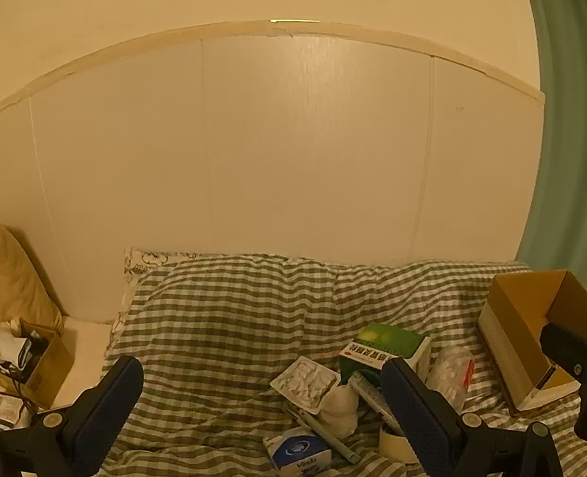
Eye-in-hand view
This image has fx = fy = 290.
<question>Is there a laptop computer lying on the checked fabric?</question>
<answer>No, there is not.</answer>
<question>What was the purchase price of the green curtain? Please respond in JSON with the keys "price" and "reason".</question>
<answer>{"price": null, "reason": "The price of the curtain cannot be determined from the photo."}</answer>
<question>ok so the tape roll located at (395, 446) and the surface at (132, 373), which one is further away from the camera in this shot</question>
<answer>My answer is the tape roll located at (395, 446).</answer>
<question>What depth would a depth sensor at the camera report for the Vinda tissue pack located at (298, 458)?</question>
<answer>20.2 centimeters from the camera.</answer>
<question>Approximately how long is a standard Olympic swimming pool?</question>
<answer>A standard Olympic swimming pool is 50 metres long.</answer>
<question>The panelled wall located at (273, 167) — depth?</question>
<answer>Estimated at 44.7 centimeters.</answer>
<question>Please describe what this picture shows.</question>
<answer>The picture shows a bed with a checked cover on which several small items and an open cardboard box rest, with a pale panel behind it, a green curtain to the right and dark gripper parts in the foreground.</answer>
